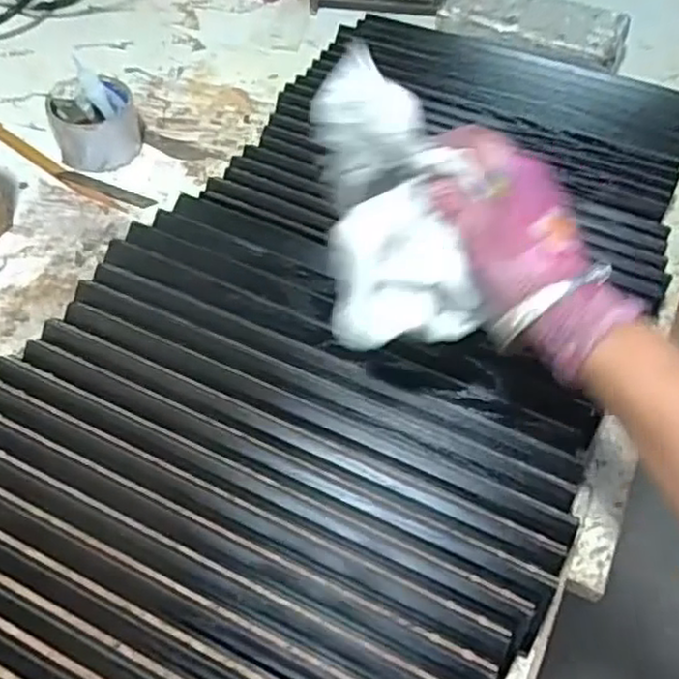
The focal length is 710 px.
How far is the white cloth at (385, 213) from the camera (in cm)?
40.6
